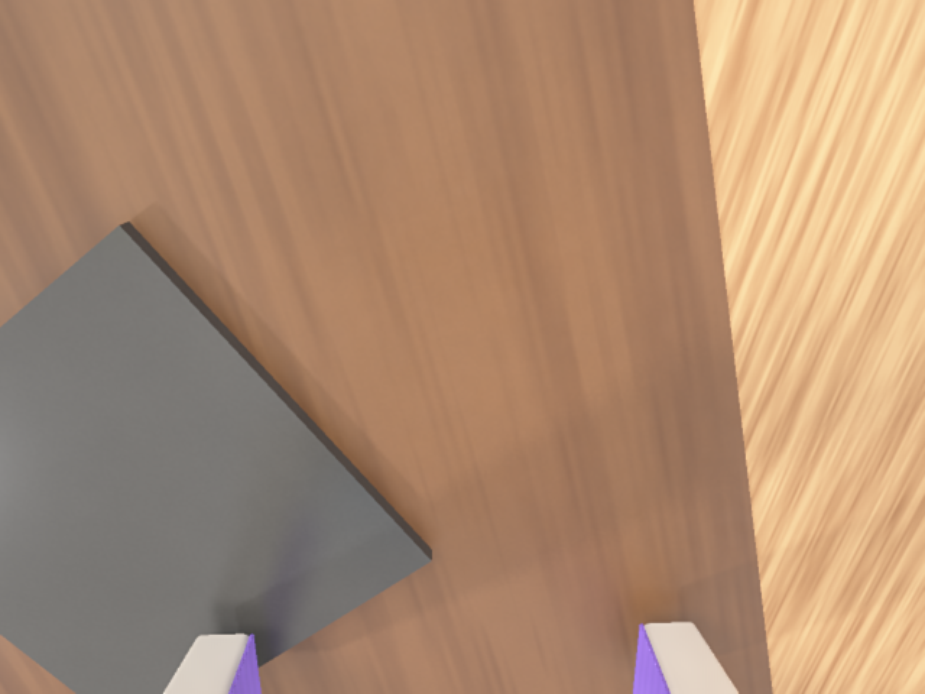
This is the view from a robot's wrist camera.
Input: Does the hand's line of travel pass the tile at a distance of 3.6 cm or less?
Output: no
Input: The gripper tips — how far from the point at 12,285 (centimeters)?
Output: 9.8
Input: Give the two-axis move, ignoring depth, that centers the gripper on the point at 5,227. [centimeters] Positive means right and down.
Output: (-6.6, -8.1)
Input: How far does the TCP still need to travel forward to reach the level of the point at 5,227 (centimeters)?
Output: 0.5
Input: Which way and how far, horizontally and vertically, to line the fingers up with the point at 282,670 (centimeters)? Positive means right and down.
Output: (-3.3, 0.8)
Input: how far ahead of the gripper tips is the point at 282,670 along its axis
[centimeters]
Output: 0.8
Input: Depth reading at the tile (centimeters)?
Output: 11.3
